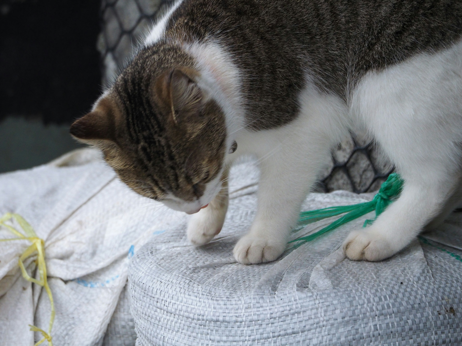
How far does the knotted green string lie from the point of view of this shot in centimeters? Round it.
About 45 cm.

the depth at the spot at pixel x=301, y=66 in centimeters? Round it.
The depth is 41 cm.

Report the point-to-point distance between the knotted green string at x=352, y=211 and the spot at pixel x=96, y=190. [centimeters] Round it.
My estimate is 24 cm.

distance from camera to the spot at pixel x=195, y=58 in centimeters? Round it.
40 cm from the camera.

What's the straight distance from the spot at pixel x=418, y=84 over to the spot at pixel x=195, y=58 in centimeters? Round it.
Looks like 13 cm.

